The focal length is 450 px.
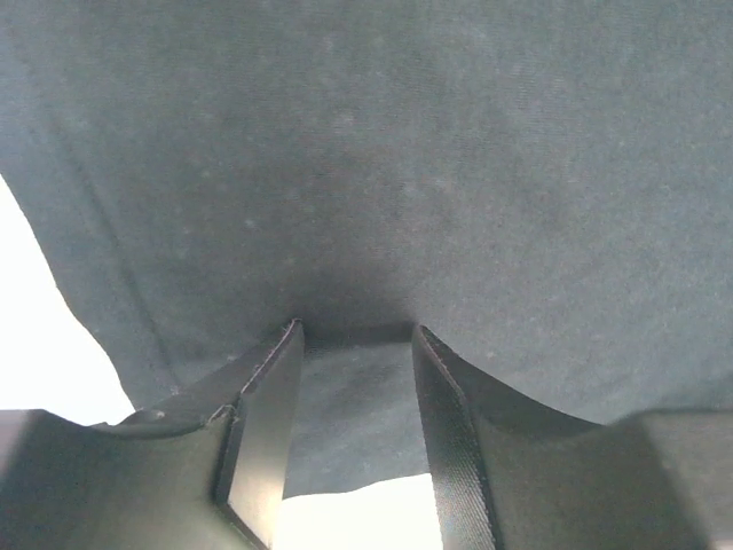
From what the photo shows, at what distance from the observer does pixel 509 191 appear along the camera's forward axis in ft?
0.42

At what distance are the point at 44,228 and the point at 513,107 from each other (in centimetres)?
12.7

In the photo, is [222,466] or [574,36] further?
[574,36]

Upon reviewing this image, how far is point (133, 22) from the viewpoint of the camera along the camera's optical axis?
3.68 inches

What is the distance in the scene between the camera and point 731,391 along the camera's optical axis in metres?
0.20

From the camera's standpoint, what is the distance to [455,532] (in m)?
0.08

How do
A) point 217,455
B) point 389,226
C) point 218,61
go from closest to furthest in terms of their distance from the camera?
point 217,455
point 218,61
point 389,226

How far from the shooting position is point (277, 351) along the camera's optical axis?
11.6 centimetres

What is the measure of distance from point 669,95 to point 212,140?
0.12m

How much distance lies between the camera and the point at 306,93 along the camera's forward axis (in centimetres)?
10.6

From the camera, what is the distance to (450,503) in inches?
3.23

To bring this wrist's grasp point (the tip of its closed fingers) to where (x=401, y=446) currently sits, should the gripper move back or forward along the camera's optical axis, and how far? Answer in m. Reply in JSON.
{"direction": "forward", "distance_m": 0.044}

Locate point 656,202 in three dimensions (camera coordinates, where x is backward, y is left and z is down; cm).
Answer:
(-13.5, -9.1, -2.3)

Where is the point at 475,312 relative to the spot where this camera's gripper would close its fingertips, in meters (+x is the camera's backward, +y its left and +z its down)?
(-0.003, -0.042, -0.007)

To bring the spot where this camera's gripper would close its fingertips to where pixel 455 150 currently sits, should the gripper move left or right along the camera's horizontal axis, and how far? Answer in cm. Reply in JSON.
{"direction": "right", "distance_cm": 2.7}

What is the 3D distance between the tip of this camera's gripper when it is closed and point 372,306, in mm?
12

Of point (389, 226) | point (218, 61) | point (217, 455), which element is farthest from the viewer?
point (389, 226)

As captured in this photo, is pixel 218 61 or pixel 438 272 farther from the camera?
pixel 438 272

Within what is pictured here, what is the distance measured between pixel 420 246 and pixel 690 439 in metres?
0.10

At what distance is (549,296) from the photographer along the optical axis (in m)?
0.15

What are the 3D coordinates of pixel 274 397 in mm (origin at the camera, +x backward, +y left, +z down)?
(-103, 19, 27)

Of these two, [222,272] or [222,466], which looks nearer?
[222,466]

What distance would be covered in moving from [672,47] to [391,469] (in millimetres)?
182

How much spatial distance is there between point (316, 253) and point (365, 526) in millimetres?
173

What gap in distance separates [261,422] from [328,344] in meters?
0.06

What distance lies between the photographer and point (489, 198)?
5.03 inches

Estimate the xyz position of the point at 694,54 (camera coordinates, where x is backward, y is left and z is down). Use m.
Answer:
(-0.110, -0.084, -0.056)
